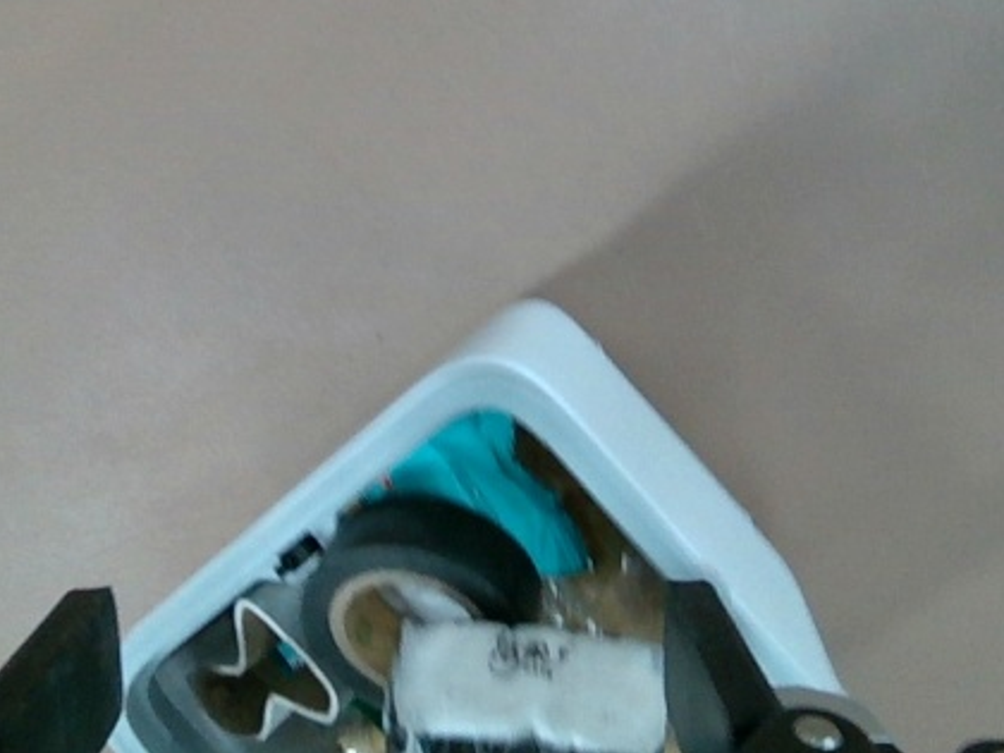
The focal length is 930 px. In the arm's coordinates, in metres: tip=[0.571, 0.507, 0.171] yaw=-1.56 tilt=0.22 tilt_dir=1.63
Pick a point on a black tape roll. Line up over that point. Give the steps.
Black tape roll: at (409, 558)
Spot straight below the gripper: (471, 467)
Error right in the image ≈ -0.010 m
Error up in the image ≈ -0.015 m
Image right, in the arm's axes = (cos(yaw), sin(yaw)) = (cos(-1.56), sin(-1.56)) = (0.011, -1.000)
Image up, in the arm's axes = (-sin(yaw), cos(yaw)) = (1.000, 0.011)
Move = error right × image right + error up × image up = -0.010 × (0.011, -1.000) + (-0.015) × (1.000, 0.011) = (-0.015, 0.010) m
Goal = tip + move = (0.571, 0.507) + (-0.015, 0.010) = (0.556, 0.517) m
Distance to move = √((-0.015)² + 0.010²) = 0.018 m
Already lined up (within 0.02 m)? 0.018 < 0.02, so yes
